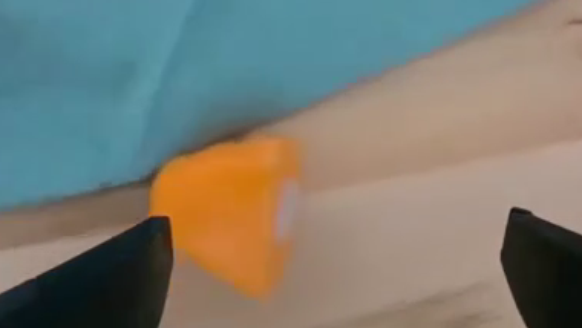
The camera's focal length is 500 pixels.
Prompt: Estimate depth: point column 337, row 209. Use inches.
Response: 7.3 inches.

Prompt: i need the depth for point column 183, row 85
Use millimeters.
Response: 159 millimeters.

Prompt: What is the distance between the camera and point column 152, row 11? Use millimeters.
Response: 162 millimeters.

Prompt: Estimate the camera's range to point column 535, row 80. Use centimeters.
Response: 21.0 centimeters.

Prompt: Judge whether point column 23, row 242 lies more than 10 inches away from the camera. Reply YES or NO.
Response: NO.

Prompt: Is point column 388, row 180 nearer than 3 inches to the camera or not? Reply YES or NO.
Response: NO.

